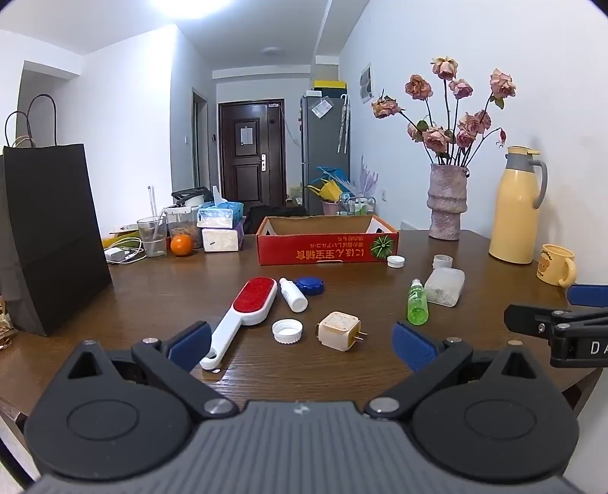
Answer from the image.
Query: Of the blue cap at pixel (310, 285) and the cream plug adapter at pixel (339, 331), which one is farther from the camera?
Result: the blue cap
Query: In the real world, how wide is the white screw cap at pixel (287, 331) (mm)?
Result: around 42mm
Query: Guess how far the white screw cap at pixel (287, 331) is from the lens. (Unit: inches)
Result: around 14.8in
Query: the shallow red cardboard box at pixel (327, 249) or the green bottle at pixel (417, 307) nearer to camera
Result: the green bottle
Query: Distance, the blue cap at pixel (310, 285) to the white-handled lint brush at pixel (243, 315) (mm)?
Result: around 148mm
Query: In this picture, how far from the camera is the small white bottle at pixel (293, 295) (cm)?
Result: around 45.1cm
